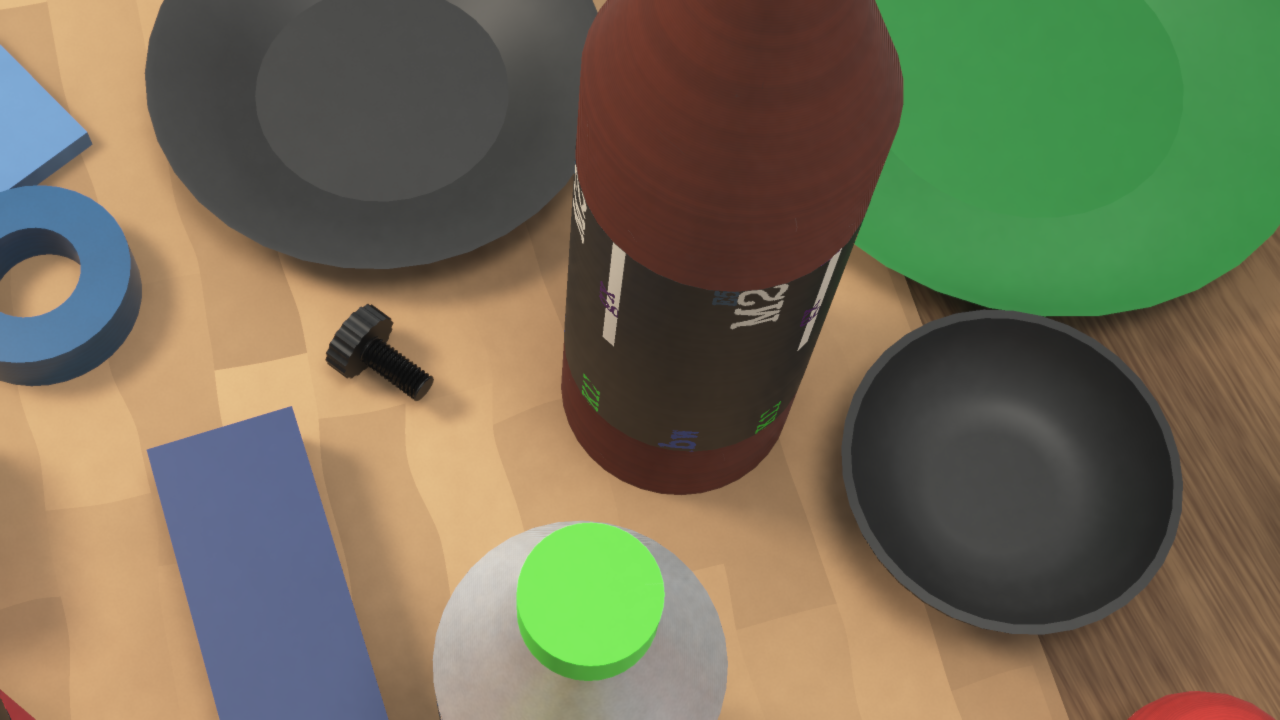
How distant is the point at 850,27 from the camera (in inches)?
14.53

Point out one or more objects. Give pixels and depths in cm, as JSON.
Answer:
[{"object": "bowl", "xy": [1012, 472], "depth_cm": 56.9}, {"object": "bolt", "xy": [374, 352], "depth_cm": 55.8}]

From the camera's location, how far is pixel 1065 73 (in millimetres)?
633

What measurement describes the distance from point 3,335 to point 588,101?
245 mm

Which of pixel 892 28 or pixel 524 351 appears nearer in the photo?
pixel 524 351

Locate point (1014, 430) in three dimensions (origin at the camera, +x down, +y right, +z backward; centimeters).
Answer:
(2.3, 12.3, -57.5)

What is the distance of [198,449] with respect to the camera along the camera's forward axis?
52.9cm

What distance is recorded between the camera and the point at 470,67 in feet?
2.026

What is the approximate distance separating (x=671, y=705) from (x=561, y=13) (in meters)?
0.304

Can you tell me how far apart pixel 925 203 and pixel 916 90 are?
0.158 ft

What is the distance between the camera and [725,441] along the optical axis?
20.58 inches

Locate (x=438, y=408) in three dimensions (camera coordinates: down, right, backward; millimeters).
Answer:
(16, -66, -569)

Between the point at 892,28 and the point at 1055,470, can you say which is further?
the point at 892,28

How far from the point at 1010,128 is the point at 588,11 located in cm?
15.5

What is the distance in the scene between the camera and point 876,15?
38.5 cm

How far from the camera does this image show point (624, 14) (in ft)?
1.273

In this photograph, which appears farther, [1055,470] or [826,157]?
[1055,470]

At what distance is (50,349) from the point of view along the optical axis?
1.798ft
